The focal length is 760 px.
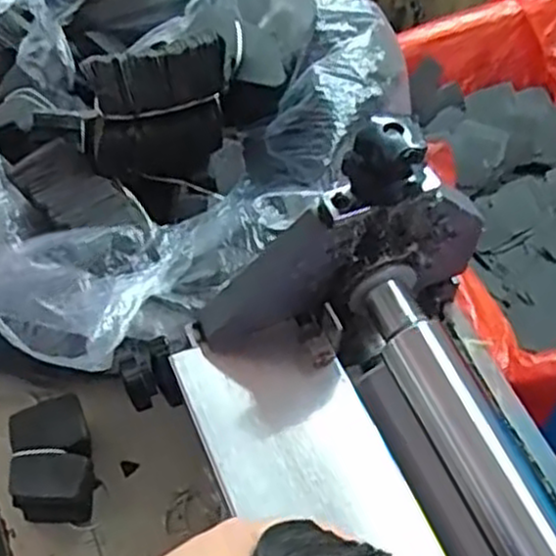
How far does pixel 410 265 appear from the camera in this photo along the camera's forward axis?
0.49 metres

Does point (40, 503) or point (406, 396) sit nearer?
point (406, 396)

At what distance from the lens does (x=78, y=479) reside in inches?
21.43

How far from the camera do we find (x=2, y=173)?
0.56 m

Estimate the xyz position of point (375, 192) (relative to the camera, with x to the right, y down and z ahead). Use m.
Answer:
(0.054, -0.048, 0.426)

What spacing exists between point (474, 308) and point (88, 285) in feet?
0.98

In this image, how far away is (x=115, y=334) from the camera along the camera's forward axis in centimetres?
47.4

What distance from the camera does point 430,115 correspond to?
2.609 feet

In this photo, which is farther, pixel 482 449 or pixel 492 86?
pixel 492 86

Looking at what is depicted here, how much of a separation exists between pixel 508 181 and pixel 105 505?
49.6 centimetres

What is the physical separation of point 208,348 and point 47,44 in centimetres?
34.1

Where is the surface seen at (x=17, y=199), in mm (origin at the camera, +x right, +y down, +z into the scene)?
(-196, -59, 564)

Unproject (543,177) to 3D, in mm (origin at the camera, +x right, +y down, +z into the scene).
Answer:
(266, -100, 772)

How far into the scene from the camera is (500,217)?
0.76m

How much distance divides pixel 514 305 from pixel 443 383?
0.27m

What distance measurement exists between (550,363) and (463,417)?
14.1cm

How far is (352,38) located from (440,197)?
19.3 centimetres

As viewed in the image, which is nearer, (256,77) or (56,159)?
(56,159)

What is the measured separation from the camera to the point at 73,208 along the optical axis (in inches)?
21.26

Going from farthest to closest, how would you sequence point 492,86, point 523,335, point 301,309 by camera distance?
point 492,86 > point 523,335 > point 301,309

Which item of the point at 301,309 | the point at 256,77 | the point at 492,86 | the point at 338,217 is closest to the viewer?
the point at 338,217

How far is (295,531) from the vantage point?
35.1 centimetres

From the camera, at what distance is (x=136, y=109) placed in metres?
0.55
